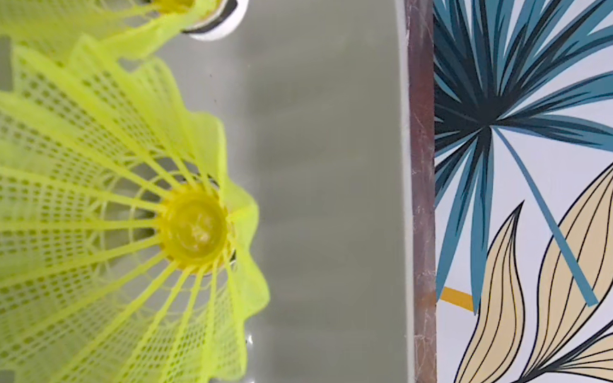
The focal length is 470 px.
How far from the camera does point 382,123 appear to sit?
159 mm

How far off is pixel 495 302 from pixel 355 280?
426 mm

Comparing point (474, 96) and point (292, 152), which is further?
point (474, 96)

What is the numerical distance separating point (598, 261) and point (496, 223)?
97 mm

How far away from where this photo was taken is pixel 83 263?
109 mm

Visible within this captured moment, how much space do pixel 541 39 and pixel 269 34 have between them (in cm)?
43.6

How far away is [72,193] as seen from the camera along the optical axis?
0.11 metres

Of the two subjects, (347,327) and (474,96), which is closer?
(347,327)

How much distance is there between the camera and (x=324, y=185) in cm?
16.6

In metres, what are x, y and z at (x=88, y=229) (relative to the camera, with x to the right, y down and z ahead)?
(-0.054, 0.009, 0.111)

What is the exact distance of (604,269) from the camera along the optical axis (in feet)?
1.62

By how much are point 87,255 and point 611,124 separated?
20.24 inches

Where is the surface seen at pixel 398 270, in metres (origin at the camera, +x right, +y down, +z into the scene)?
(0.029, 0.025, 0.159)

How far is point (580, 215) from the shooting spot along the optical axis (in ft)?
1.65

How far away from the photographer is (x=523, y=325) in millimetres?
524

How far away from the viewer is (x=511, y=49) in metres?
0.53

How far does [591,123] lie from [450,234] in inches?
6.27

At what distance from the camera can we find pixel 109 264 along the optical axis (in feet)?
0.38

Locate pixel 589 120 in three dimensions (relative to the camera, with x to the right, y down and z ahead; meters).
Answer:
(0.264, -0.057, 0.503)

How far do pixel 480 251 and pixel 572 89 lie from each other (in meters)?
0.17
